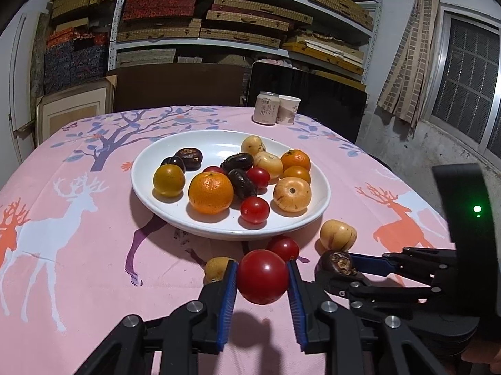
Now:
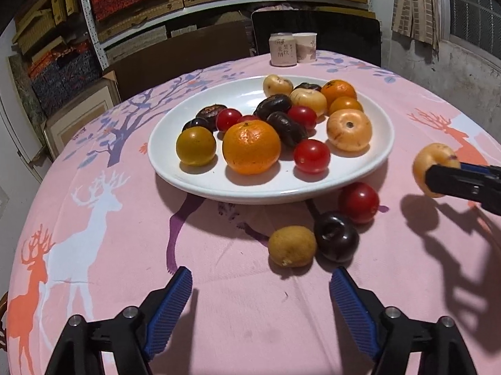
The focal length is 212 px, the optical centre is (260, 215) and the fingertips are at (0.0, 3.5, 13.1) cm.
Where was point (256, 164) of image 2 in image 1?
[210, 207]
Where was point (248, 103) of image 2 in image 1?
[219, 153]
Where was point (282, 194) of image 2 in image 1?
[223, 232]
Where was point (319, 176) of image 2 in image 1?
[257, 226]
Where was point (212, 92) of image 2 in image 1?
[193, 135]
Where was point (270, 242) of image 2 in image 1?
[207, 265]
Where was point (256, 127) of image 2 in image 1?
[218, 179]
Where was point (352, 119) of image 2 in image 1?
[296, 186]
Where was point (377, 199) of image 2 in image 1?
[297, 251]
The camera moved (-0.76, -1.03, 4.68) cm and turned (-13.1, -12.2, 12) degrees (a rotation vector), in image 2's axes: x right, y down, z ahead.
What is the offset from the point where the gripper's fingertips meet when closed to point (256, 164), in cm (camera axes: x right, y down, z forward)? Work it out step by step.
Same point in image 1: (210, 207)
Lens distortion: small
With the camera's turn undone = (210, 207) rotated by (13.1, 12.2, -12) degrees = (249, 164)
Shift in x = 249 - 256 = -7 px, too small to triangulate
Depth: about 15.8 cm
Right of the camera = (x - centre x) * depth / focal length = (256 - 260) * 15.8 / 212 = -0.3 cm
Down from the camera = (y - centre y) * depth / focal length = (164 - 215) * 15.8 / 212 = -3.8 cm
From the fingertips = (right, down, depth) - fingertips = (-0.3, -3.8, 15.8) - (0.0, 3.5, 13.1) = (-0.3, -7.3, 2.7) cm
Is that point where the fingertips would close? no
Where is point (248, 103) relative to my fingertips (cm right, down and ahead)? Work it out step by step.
Same point in image 1: (219, 153)
Lens distortion: too large to triangulate
Depth: about 27.0 cm
Right of the camera: about -1.8 cm
Down from the camera: about -15.8 cm
From the fingertips = (right, down, depth) - fingertips = (-1.8, -15.8, 27.0) - (0.0, 3.5, 13.1) = (-1.8, -19.3, 13.9) cm
Is that point where the fingertips would close? no
